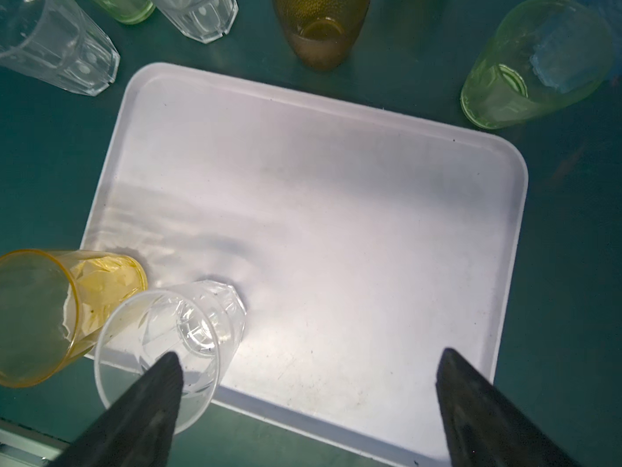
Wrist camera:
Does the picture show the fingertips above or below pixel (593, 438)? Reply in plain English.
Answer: In the picture, the fingertips are above pixel (593, 438).
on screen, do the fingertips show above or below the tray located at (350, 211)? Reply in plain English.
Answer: In the photo, the fingertips are below the tray located at (350, 211).
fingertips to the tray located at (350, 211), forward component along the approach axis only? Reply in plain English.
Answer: The remaining forward travel before the fingers are even with the tray located at (350, 211) is 7.2in.
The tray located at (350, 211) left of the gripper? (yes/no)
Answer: No
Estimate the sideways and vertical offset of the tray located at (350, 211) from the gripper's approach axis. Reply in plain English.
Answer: To center the tray located at (350, 211) on the tool axis, the gripper moves 1.7in to the right and 1.6in down.
